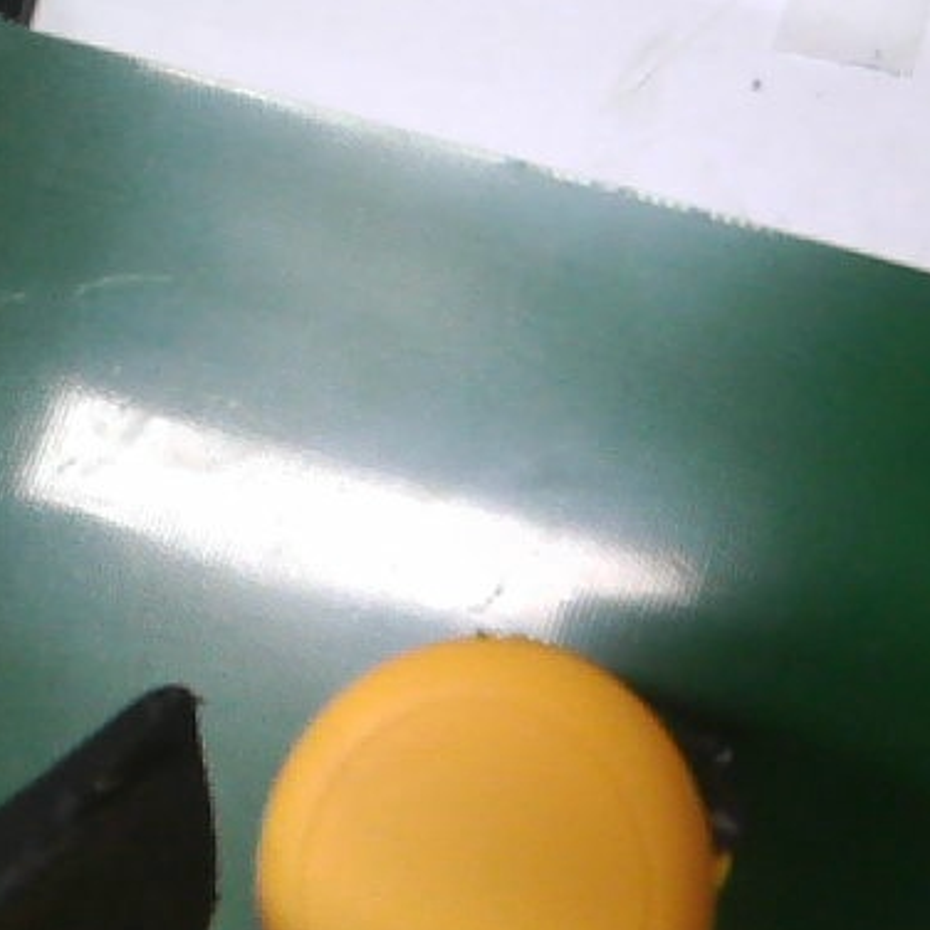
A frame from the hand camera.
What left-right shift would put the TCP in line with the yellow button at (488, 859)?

0.4 inches to the left.

